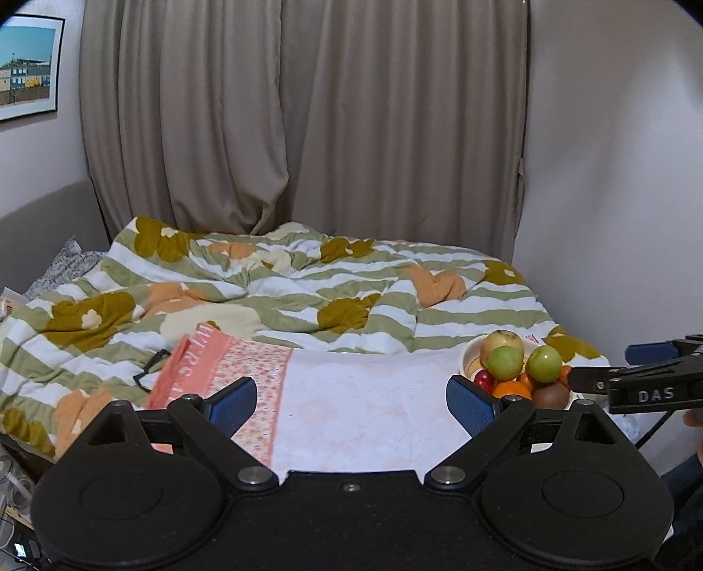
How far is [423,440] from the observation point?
0.383 metres

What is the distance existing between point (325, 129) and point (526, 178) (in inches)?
36.78

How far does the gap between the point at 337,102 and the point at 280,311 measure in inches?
38.22

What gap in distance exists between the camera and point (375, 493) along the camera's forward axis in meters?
0.058

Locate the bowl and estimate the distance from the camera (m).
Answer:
(469, 363), 0.495 m

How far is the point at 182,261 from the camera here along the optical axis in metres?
1.010

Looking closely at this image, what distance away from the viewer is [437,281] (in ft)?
3.569

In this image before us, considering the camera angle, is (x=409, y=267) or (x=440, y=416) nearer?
(x=440, y=416)

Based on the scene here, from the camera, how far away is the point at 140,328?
0.792 meters

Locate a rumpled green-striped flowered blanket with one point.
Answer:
[308,299]

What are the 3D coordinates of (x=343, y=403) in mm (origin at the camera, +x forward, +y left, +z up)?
(436, 12, -132)

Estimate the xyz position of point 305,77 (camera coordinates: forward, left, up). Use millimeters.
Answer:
(1145, 201, 976)

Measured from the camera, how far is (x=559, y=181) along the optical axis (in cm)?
104.9

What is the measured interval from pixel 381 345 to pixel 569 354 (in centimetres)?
46.9

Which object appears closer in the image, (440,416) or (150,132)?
(440,416)

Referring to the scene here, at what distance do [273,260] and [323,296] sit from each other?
29.1 cm

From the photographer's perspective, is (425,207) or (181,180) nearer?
(181,180)

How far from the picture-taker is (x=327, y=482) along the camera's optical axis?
6.1cm

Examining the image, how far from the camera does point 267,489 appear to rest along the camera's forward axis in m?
0.059
